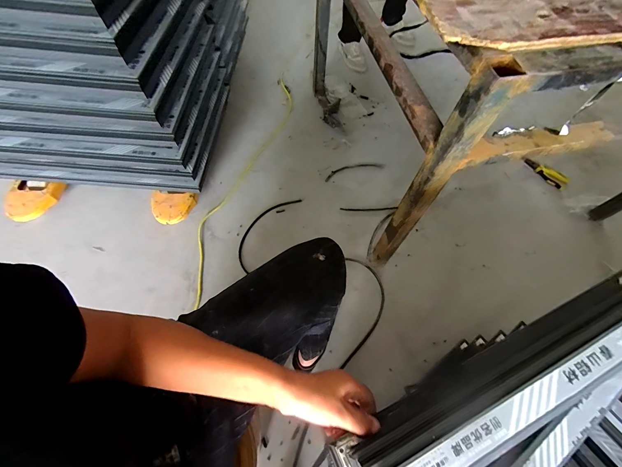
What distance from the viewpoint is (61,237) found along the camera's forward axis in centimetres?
113.1

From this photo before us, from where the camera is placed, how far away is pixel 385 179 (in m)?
1.173

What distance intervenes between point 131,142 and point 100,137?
0.079 metres

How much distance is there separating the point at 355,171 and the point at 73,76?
94.1 cm

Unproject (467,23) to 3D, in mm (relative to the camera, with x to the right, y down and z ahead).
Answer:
(224, -299, 403)

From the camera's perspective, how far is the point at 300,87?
1.450m

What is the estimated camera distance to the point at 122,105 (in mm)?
692

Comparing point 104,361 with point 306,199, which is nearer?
point 104,361

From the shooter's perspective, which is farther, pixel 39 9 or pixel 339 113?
pixel 339 113

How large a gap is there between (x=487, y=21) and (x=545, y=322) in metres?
0.438

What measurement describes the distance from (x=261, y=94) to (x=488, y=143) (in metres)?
1.209

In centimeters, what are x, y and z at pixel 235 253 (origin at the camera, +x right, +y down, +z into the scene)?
(-27.8, 7.4, 104.5)

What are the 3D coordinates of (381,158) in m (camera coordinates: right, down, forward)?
(0.310, -0.326, 1.235)

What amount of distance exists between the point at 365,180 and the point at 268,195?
41.5 cm

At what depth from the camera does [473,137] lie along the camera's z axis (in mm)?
481

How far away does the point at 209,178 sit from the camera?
1.131m

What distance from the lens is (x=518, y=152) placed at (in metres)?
0.552

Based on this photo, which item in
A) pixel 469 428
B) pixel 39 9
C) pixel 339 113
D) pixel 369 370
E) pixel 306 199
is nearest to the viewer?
pixel 469 428

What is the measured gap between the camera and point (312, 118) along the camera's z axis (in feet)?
4.356

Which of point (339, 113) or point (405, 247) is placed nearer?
point (405, 247)

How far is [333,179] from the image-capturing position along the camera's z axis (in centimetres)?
119.4

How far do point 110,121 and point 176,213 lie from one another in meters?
0.355

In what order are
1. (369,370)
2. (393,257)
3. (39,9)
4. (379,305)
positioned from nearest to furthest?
(39,9) < (369,370) < (379,305) < (393,257)
